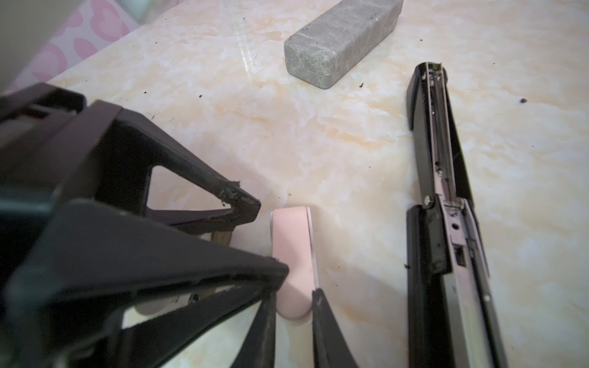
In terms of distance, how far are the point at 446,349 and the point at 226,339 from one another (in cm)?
11.9

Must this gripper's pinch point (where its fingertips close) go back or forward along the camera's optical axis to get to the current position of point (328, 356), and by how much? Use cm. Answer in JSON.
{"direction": "back", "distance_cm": 3.7}

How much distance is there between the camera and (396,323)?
120mm

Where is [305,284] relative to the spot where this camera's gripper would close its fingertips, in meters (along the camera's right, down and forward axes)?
(0.007, -0.005, 0.006)

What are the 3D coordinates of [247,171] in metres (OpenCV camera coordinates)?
(-0.041, -0.011, 0.187)

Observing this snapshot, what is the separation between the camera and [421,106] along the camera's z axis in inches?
6.83

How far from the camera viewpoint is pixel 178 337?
0.241 feet

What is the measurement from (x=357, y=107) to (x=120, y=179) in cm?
20.3

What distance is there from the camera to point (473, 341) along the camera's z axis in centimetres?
9.0

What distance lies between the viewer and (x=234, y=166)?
19.2 cm

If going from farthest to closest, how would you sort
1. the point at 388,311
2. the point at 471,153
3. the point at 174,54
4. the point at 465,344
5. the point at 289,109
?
the point at 174,54, the point at 289,109, the point at 471,153, the point at 388,311, the point at 465,344

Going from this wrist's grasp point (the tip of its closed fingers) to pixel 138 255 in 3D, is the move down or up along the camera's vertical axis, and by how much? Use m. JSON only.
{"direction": "up", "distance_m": 0.035}

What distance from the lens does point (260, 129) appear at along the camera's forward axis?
0.213m

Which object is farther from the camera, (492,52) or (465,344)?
(492,52)

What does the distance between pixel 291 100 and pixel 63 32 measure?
0.459 metres

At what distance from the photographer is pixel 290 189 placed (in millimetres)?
173

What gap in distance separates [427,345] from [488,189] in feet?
0.388

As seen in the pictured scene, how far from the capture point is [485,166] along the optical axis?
0.165 m

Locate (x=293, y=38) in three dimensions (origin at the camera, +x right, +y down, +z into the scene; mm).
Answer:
(0, -153, 230)

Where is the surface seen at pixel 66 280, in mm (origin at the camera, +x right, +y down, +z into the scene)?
(-39, 15, 35)

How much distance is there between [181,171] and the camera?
100 mm

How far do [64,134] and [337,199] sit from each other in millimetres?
148

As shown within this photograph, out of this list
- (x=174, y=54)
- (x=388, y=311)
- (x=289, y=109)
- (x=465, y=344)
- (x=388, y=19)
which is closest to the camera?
(x=465, y=344)

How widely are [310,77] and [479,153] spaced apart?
0.173 meters

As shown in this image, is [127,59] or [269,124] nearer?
[269,124]

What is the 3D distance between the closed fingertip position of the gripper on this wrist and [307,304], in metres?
0.008

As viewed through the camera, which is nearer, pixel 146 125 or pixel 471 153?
pixel 146 125
